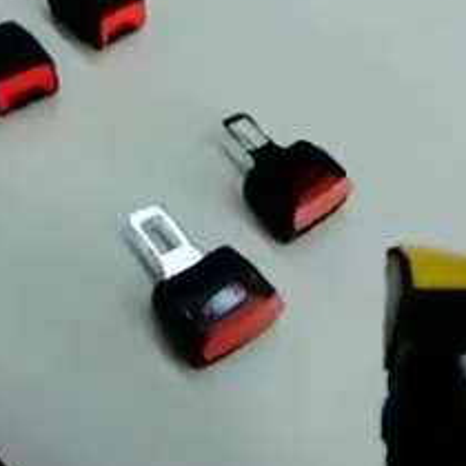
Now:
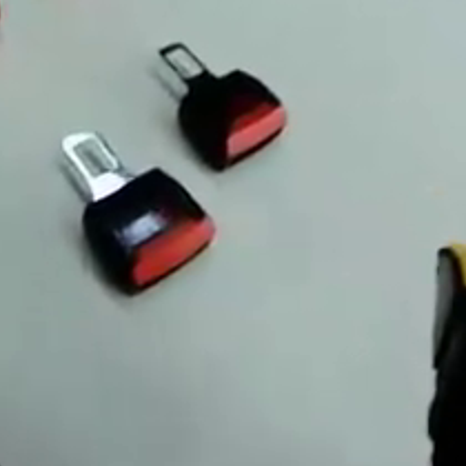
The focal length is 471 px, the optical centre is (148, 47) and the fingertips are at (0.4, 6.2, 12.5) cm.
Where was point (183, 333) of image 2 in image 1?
[250, 406]
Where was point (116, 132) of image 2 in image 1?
[182, 206]
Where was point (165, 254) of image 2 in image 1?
[234, 330]
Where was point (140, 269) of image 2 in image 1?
[210, 345]
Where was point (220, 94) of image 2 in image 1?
[286, 166]
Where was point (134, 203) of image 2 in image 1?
[204, 281]
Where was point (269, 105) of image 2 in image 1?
[335, 176]
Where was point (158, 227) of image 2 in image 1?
[231, 305]
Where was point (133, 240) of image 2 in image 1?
[208, 319]
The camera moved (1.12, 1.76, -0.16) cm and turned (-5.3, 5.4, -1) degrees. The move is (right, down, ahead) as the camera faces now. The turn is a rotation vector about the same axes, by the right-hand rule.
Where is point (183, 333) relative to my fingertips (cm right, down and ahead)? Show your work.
Same point in image 1: (250, 406)
Lens distortion: too large to triangulate
Estimated depth ≈ 18.5 cm
Right of the camera ≈ 1.6 cm
Down from the camera ≈ 13.0 cm
From the fingertips = (right, down, depth) − fingertips = (1.6, 13.0, 18.5) − (0.4, 6.2, 12.5) = (1.2, 6.8, 6.0) cm
Between the fingers? no
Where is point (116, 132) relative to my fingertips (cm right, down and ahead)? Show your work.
Same point in image 1: (182, 206)
Lens distortion: too large to triangulate
Estimated depth ≈ 26.2 cm
Right of the camera = (x − centre x) × depth ÷ focal length = (116 − 148) × 26.2 ÷ 471 = -1.8 cm
Down from the camera = (y − centre y) × depth ÷ focal length = (132 − 47) × 26.2 ÷ 471 = 4.7 cm
From the fingertips = (right, down, depth) − fingertips = (-1.8, 4.7, 26.2) − (0.4, 6.2, 12.5) = (-2.2, -1.5, 13.7) cm
Between the fingers? no
